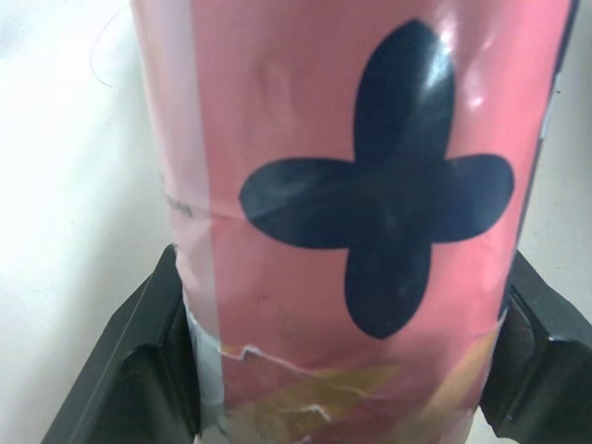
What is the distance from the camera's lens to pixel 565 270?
0.11 m

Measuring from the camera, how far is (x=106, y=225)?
0.14m

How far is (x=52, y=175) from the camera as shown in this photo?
15.6cm

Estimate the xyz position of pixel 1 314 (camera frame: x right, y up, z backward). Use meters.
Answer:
(-0.107, -0.033, -0.129)

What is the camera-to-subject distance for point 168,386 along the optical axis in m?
0.06

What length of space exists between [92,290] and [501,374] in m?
0.13

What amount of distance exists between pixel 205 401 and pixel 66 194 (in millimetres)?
125

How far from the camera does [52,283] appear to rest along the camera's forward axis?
0.13 m

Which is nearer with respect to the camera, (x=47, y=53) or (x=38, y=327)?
(x=38, y=327)

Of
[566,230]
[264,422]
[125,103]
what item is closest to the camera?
[264,422]

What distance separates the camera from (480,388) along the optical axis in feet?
0.21

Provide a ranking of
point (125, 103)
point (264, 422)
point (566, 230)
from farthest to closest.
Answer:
point (125, 103) > point (566, 230) > point (264, 422)

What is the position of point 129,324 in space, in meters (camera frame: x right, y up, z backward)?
(-0.028, -0.017, -0.060)

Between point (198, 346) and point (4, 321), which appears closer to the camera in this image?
point (198, 346)

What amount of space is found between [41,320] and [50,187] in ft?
0.19

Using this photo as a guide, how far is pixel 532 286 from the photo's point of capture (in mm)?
66

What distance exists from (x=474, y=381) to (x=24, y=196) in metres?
0.18

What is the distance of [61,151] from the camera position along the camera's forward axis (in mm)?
161

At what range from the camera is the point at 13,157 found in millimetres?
163

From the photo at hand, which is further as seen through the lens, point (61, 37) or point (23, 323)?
point (61, 37)

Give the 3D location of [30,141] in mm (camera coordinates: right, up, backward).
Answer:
(-123, 37, -166)

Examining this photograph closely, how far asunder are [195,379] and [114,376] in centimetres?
1.5

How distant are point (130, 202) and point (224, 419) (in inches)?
4.18
